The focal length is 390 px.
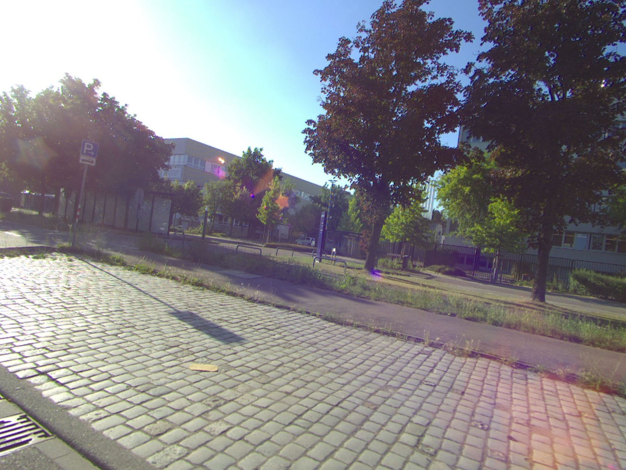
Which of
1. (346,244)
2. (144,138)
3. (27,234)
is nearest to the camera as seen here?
(27,234)

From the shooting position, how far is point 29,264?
890 cm

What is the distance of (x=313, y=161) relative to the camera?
59.4 feet

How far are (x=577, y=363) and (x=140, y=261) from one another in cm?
950

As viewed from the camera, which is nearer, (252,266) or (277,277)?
(277,277)

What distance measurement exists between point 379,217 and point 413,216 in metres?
16.7

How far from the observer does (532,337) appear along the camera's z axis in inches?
286

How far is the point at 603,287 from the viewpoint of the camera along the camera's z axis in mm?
24656

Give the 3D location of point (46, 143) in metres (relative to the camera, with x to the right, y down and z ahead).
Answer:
(-18.32, -6.06, 26.63)

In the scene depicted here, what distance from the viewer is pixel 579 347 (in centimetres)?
687

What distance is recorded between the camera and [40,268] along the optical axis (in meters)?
8.63

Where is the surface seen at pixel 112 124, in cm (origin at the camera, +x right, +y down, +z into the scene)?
(-1214, -642, 2348)

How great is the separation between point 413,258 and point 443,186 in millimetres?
11876

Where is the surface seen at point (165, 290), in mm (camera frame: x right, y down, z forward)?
(-3054, 1100, 7928)

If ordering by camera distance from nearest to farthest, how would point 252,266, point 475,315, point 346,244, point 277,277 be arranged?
point 475,315, point 277,277, point 252,266, point 346,244

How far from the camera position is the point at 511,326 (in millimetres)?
7948

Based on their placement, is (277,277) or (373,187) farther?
(373,187)

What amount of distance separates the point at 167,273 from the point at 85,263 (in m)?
2.48

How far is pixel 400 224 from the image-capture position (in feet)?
102

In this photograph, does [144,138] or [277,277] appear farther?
[144,138]

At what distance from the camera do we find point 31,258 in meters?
9.74

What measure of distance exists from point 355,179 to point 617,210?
31.5 meters

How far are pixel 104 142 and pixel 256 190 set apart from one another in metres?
34.9
